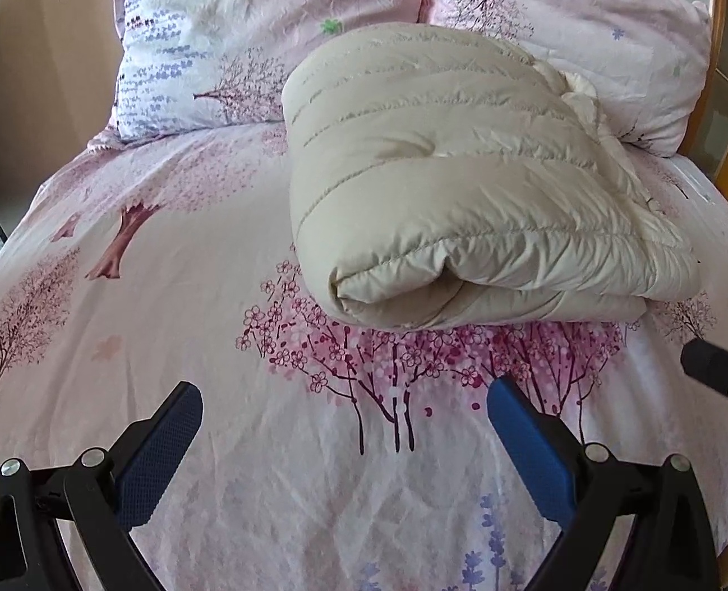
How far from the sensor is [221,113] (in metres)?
0.350

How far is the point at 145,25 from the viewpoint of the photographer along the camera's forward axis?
26.9 cm

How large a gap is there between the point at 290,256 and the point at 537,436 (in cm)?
18.0

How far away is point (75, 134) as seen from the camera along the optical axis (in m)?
0.419

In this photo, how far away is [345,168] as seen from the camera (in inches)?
6.04

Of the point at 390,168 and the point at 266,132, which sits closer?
the point at 390,168

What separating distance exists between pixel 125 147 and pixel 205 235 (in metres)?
0.285

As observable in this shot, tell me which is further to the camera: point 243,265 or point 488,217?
point 243,265

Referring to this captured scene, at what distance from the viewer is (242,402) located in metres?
0.157

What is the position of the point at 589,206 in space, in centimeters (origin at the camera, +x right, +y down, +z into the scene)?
(10.5, -4.0, 13.3)

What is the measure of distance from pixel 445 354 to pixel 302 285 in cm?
9.2

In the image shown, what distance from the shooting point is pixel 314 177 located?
0.160 m

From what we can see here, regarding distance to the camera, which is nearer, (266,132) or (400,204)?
(400,204)

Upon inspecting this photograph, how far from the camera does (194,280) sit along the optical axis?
201 mm

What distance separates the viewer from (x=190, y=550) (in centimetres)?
10.6

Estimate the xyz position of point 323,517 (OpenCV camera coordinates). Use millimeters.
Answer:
(-16, 96, 127)

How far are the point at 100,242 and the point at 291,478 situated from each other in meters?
0.237
